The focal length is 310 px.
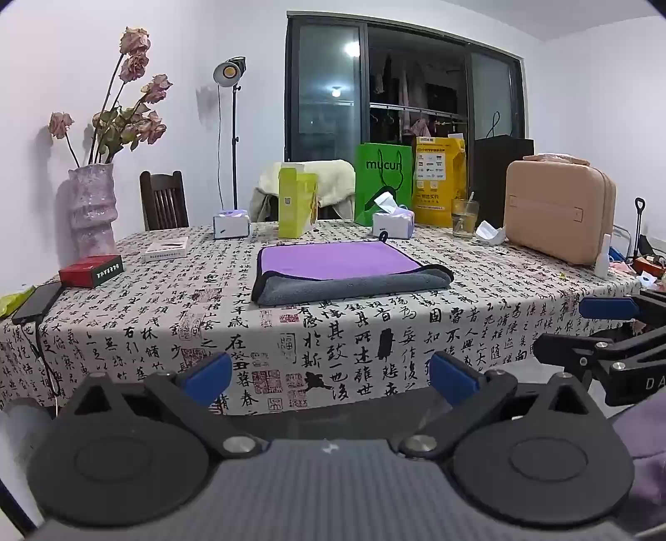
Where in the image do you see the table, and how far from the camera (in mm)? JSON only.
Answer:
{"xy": [374, 333], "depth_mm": 373}

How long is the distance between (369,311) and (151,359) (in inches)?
11.15

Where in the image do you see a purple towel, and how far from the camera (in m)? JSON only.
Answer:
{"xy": [337, 259], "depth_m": 0.600}

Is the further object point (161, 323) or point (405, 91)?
point (405, 91)

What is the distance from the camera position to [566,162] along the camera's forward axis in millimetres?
547

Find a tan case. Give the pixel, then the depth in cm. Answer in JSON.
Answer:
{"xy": [558, 207], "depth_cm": 58.2}

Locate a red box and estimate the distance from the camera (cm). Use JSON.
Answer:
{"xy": [91, 271], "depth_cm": 44.4}

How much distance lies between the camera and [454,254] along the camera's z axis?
66.2cm

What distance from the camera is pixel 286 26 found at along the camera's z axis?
1.90m

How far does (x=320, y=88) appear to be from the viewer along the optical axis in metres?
2.24

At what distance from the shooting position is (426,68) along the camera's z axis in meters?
3.17

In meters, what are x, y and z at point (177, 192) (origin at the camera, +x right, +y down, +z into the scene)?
(-0.778, -0.432, 1.401)

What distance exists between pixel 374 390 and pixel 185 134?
5.780 ft

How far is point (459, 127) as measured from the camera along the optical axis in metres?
3.11

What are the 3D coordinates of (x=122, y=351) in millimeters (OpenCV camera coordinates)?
(-268, 96, 327)

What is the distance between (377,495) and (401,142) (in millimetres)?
3832

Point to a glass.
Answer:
[464,217]

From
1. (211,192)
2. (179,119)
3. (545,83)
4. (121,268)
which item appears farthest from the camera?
(545,83)

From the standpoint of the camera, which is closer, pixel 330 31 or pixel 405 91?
pixel 330 31

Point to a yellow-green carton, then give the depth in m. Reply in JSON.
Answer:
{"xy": [296, 199], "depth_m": 0.774}

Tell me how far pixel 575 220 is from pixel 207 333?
751 mm

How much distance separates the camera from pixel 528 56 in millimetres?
2146

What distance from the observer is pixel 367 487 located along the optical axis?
4.4 cm
